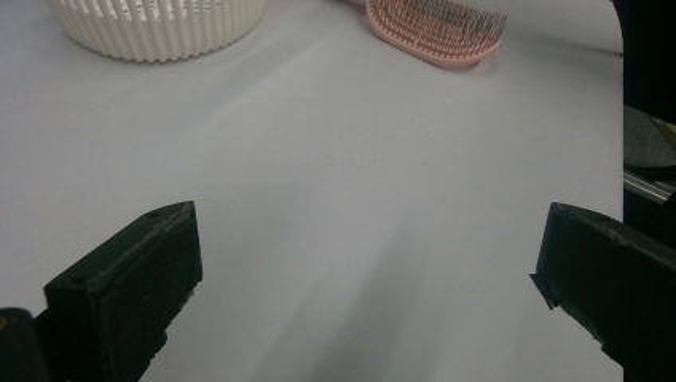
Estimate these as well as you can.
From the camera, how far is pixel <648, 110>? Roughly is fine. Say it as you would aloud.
one thousand two hundred eight millimetres
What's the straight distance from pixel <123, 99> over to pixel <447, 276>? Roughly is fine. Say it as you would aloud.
two hundred twelve millimetres
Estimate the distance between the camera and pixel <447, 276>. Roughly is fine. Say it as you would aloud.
one hundred sixty-seven millimetres
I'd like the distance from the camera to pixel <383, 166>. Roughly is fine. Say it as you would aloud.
two hundred six millimetres
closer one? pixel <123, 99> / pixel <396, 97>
pixel <123, 99>
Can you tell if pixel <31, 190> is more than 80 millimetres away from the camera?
yes
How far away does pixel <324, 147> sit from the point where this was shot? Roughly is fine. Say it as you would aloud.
two hundred nine millimetres
